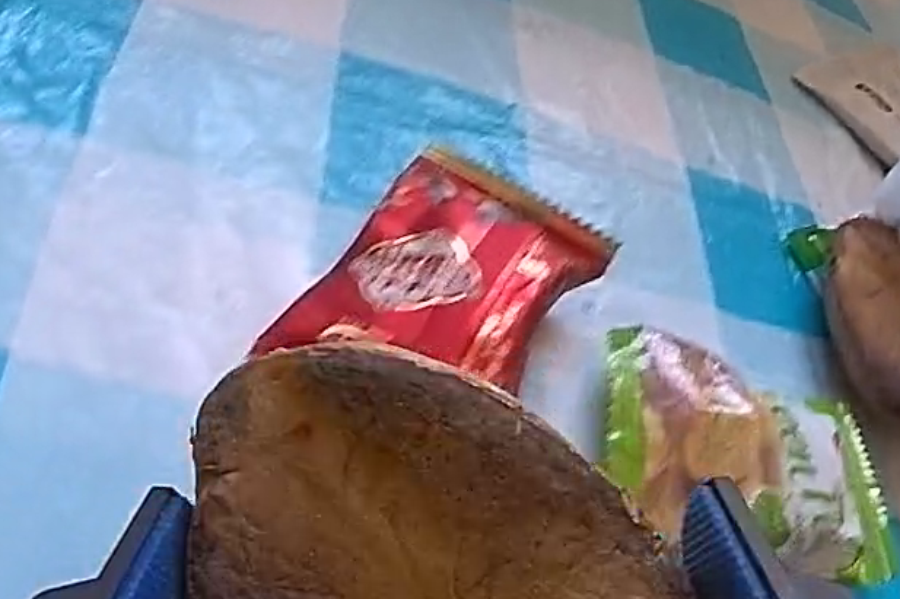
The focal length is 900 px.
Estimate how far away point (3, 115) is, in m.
0.185
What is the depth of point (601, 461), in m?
0.194
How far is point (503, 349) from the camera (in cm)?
17.9
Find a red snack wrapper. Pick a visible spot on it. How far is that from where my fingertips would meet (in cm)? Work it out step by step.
Where the fingertips would meet: at (439, 505), depth ≈ 13.1 cm
Red snack wrapper: at (458, 257), depth ≈ 19.0 cm
Ahead = object depth − fingertip depth = 19.0 − 13.1 = 5.9 cm
Right of the fingertips ≈ 0.4 cm
Down from the fingertips ≈ -3.8 cm
Distance = √(ahead² + right² + down²) = √(5.9² + 0.4² + (-3.8)²) = 7.0 cm
